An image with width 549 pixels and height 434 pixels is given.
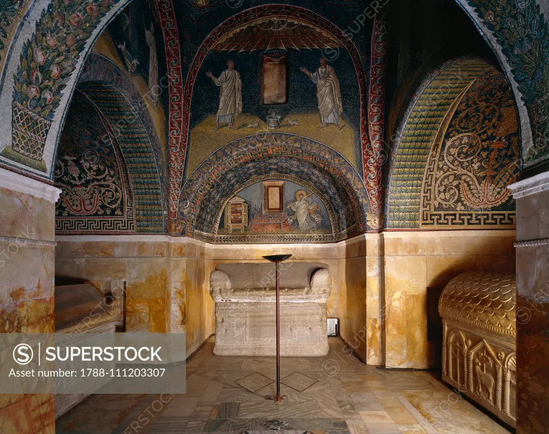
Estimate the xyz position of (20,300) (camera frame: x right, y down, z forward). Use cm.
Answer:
(-185, 61, 274)

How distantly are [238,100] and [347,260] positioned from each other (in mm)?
4016

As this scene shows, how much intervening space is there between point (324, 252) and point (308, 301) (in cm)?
214

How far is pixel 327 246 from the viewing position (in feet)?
29.2

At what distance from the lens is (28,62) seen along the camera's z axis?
2.71 m

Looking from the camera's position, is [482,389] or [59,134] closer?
[59,134]

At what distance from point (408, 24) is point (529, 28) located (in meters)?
2.90

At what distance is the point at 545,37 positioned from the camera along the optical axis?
2.37 m

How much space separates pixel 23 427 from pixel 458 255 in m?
5.85

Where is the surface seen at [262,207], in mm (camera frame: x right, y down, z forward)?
(-281, -231, 8789)

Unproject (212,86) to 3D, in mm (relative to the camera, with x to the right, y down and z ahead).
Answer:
(-1076, -2260, 6562)

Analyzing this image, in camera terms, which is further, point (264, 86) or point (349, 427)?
point (264, 86)

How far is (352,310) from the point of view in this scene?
297 inches

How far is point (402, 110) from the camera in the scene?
208 inches

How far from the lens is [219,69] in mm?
6520

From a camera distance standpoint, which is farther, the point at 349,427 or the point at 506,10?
the point at 349,427

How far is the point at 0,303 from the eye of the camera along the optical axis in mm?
2568

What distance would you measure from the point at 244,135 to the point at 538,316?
16.9ft

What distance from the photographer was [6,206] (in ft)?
8.71

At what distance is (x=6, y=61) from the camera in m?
2.55

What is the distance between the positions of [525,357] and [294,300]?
14.9 ft

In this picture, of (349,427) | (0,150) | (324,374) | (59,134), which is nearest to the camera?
(0,150)

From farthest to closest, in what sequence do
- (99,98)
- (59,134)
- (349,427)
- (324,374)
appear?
1. (324,374)
2. (99,98)
3. (349,427)
4. (59,134)
